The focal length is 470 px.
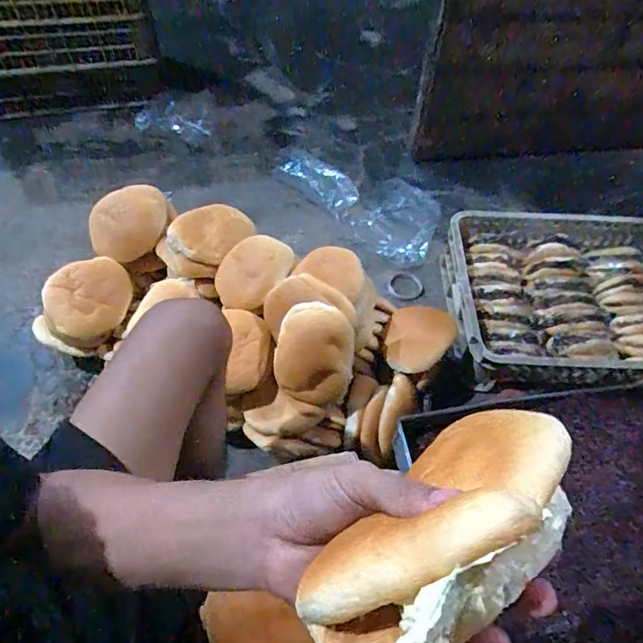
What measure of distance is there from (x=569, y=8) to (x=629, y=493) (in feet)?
3.730

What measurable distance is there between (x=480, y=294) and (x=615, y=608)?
0.713 meters

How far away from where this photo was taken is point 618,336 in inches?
43.40

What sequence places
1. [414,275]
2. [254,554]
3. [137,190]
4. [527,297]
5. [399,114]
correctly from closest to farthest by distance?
1. [254,554]
2. [137,190]
3. [527,297]
4. [414,275]
5. [399,114]

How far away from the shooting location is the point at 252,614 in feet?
1.492

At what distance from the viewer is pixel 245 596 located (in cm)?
45.8

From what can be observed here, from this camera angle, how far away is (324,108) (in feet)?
5.267

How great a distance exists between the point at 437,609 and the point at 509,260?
116.3cm

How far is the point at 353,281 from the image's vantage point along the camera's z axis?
993 mm

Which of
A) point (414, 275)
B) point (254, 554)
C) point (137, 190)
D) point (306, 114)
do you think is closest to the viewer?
point (254, 554)

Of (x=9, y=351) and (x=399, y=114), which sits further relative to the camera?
(x=399, y=114)

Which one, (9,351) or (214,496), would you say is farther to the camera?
(9,351)

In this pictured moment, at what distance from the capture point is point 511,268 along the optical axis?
117.6 centimetres

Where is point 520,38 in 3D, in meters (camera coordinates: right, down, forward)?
(0.506, -0.720, 1.199)

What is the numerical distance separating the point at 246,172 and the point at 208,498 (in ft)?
4.878

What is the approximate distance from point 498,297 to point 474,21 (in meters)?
0.695

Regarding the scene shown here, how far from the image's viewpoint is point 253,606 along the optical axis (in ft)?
1.499

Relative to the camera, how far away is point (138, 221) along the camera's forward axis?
3.343ft

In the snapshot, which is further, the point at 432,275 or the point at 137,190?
the point at 432,275

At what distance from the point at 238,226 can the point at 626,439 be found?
78.6cm

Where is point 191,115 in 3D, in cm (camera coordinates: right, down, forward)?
(-44.9, -71.0, 162.3)

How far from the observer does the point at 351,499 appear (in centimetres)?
21.6

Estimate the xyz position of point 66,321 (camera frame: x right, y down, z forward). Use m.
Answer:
(-0.499, -0.001, 0.923)
